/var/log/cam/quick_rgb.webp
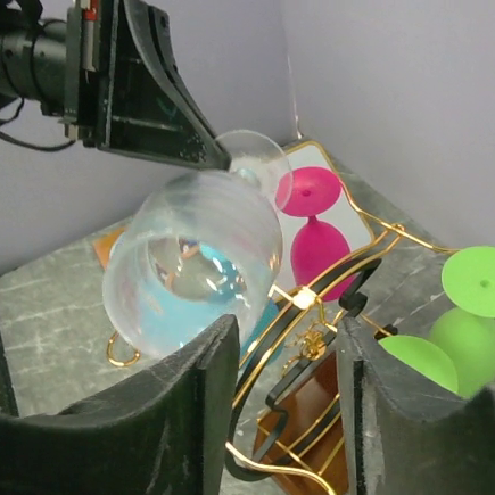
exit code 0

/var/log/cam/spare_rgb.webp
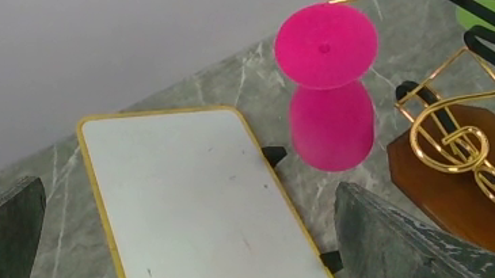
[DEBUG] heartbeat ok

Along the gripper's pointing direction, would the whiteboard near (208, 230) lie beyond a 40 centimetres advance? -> no
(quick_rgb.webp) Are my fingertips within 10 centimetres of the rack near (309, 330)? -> no
